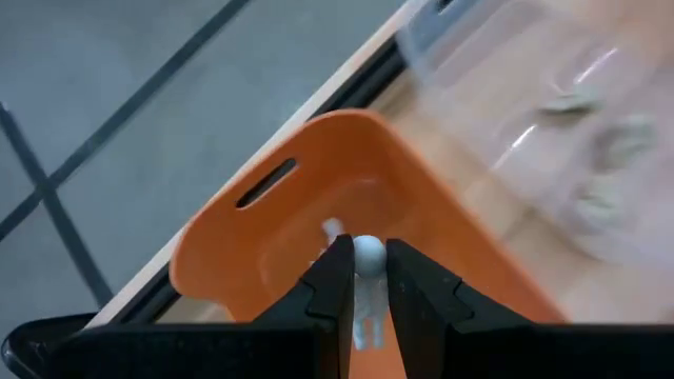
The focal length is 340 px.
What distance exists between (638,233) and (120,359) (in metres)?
0.272

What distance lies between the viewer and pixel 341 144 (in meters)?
0.207

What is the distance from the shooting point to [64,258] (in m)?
1.331

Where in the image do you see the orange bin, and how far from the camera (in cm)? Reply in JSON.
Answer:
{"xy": [347, 200], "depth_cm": 24.8}

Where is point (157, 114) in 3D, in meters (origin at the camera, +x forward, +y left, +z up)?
(1.387, 0.747, 0.321)

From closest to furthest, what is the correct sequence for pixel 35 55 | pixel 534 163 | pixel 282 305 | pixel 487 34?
pixel 282 305, pixel 534 163, pixel 487 34, pixel 35 55

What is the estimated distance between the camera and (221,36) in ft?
4.606

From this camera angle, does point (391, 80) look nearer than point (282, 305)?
No

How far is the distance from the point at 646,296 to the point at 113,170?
1.617 m

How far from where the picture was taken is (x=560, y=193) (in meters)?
0.223

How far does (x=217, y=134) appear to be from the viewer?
1.295m

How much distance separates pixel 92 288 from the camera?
1.271 metres

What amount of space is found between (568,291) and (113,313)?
32.3cm

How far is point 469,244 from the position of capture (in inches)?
7.30

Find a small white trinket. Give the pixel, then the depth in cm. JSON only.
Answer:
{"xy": [365, 253], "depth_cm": 10.7}

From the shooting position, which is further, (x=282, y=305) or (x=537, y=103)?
(x=537, y=103)

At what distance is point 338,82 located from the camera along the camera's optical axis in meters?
0.265

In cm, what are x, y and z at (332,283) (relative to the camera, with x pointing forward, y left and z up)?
(7.3, 0.2, -1.9)

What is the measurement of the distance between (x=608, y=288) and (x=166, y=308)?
1.002 ft
